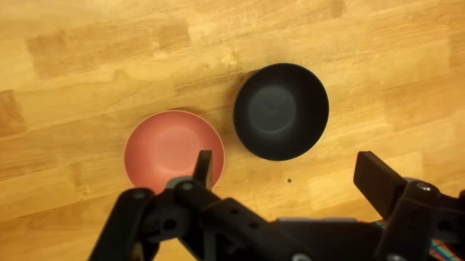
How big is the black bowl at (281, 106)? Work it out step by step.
Physical span ≈ 17.5 cm
Edge pixels: (265, 159), (296, 64)
Apparent span = √((296 - 265)² + (159 - 64)²) = 100 px
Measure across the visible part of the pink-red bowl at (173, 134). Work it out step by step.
Physical span ≈ 17.7 cm
Edge pixels: (124, 157), (222, 143)
Apparent span = √((222 - 124)² + (157 - 143)²) = 99 px
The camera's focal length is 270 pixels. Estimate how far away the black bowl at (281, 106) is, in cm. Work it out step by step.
Depth = focal length · physical span / apparent span = 270 · 17.5 / 100 = 47.2 cm
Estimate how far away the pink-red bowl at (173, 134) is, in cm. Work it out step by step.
Depth = focal length · physical span / apparent span = 270 · 17.7 / 99 = 48.3 cm
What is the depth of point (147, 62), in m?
0.48
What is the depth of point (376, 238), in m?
0.09
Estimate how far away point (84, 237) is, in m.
0.54
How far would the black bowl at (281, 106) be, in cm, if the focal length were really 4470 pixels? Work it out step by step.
Depth = focal length · physical span / apparent span = 4470 · 17.5 / 100 = 782.2 cm
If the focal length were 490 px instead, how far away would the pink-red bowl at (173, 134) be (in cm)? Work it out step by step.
Depth = focal length · physical span / apparent span = 490 · 17.7 / 99 = 87.6 cm
